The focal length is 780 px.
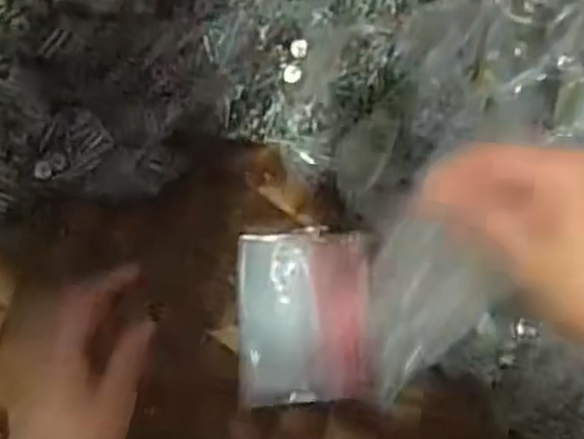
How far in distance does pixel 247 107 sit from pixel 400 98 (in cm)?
13.0

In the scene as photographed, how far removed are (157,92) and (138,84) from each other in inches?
0.67

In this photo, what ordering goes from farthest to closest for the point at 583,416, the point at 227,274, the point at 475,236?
the point at 227,274
the point at 583,416
the point at 475,236

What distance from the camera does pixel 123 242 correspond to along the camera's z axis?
679mm

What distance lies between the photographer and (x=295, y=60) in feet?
2.181

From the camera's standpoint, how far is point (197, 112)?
673 millimetres

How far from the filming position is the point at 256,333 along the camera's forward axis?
636mm

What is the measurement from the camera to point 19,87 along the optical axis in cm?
62.2

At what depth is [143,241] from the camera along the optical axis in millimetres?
681

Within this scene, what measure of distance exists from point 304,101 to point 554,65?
0.668ft

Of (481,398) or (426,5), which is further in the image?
(426,5)

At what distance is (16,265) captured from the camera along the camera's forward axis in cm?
65.7

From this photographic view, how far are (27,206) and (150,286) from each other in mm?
124

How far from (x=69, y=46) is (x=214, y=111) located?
13.0cm

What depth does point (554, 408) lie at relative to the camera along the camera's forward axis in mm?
622

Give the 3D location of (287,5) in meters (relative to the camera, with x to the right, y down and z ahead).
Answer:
(-0.004, -0.180, 0.659)

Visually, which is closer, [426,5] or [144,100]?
[144,100]

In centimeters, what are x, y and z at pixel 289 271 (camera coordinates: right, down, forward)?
(-0.2, 4.3, 65.3)

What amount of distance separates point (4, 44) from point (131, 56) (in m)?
0.099

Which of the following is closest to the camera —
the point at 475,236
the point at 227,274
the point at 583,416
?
the point at 475,236

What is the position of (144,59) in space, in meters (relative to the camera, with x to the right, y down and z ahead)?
(-0.123, -0.133, 0.648)

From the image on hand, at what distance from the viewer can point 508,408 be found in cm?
62.2

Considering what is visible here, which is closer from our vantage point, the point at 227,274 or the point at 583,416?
the point at 583,416
